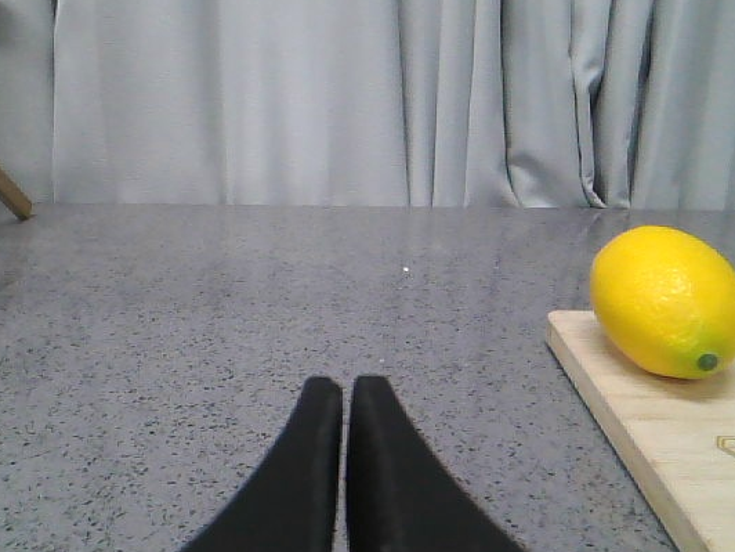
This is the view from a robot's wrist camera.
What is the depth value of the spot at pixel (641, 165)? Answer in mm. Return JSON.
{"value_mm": 714}
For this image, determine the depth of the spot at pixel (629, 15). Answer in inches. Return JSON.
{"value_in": 25.4}
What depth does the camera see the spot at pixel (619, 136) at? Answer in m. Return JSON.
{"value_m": 0.691}
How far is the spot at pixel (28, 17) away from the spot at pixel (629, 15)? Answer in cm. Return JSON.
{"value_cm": 57.8}
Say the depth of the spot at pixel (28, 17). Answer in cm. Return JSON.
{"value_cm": 64.4}
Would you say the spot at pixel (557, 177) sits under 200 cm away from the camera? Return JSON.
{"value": true}
